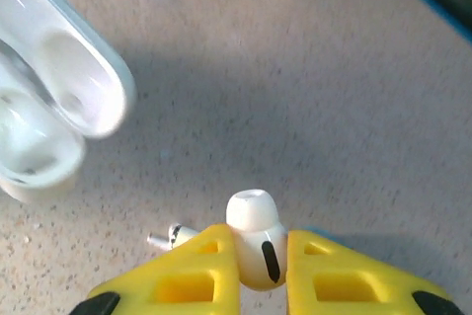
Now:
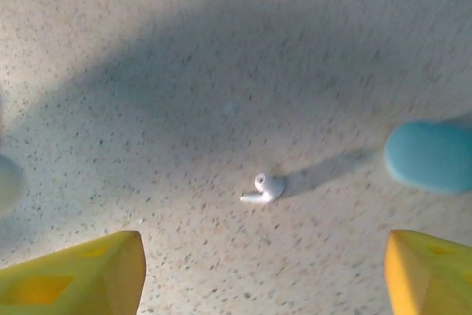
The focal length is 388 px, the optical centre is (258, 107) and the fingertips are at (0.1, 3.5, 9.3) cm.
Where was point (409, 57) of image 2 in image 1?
[321, 176]
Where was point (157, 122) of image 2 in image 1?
[92, 138]
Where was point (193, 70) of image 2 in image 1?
[145, 107]
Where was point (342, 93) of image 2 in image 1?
[263, 182]
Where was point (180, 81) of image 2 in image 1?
[129, 111]
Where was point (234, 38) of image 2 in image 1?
[192, 97]
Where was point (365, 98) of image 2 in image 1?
[280, 193]
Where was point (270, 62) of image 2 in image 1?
[214, 131]
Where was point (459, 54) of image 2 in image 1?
[356, 189]
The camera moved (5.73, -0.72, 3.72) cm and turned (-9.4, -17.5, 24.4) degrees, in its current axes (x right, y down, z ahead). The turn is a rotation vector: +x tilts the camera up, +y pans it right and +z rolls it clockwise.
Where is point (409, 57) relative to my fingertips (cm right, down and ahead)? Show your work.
In image 1: (321, 176)
Lens distortion: small
Corrected for the turn = (321, 176) rotated by (9.4, 17.5, -24.4) degrees = (461, 55)
Disparity in x = 461 − 409 = 52 px
Pixels from centre = 461 − 258 = 203 px
Depth = (focal length × move right − pixels from centre × move ahead) / disparity = (388 × 5.73 − 203 × 3.72) / 52 = (2223.24 − 755.16) / 52 = 1468.08 / 52 = 28.2 cm
Right of the camera = (x − centre x) × depth / focal length = (409 − 258) × 28.2 / 388 = 11.0 cm
Down from the camera = (y − centre y) × depth / focal length = (57 − 107) × 28.2 / 388 = -3.6 cm
Offset = (right, down, depth) − fingertips = (11.0, -3.6, 28.2) − (0.1, 3.5, 9.3) = (10.9, -7.1, 18.9) cm
Is that point where the fingertips would close? no
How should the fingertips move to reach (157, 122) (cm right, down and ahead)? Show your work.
In image 1: (92, 138)
Lens distortion: small
Corrected for the turn = (92, 138) rotated by (9.4, 17.5, -24.4) degrees = (229, 112)
Disparity in x = 229 − 157 = 72 px
Pixels from centre = 229 − 258 = -29 px
Depth = (focal length × move right − pixels from centre × move ahead) / disparity = (388 × 5.73 − (-29) × 3.72) / 72 = (2223.24 − (-107.88)) / 72 = 2331.12 / 72 = 32.4 cm
Right of the camera = (x − centre x) × depth / focal length = (157 − 258) × 32.4 / 388 = -8.4 cm
Down from the camera = (y − centre y) × depth / focal length = (122 − 107) × 32.4 / 388 = 1.3 cm
Offset = (right, down, depth) − fingertips = (-8.4, 1.3, 32.4) − (0.1, 3.5, 9.3) = (-8.5, -2.2, 23.1) cm
Is that point where the fingertips would close? no
